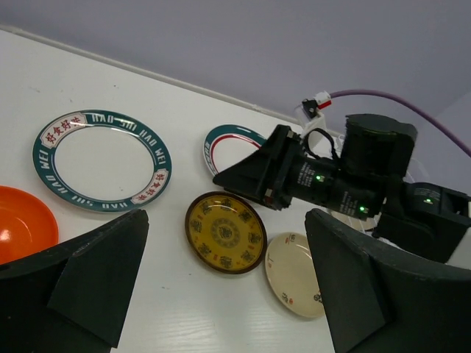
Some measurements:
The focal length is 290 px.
Q1. Give the horizontal offset in the image from the fingertips to the orange plate @ <22, 232>. Report lengths in metres. Tell me briefly.
A1. Estimate: 0.259 m to the left.

Q2. Still short of the orange plate @ <22, 232> after the jaws advance 0.04 m straight ahead? Write 1 for yes and 0 for no.
A2. 1

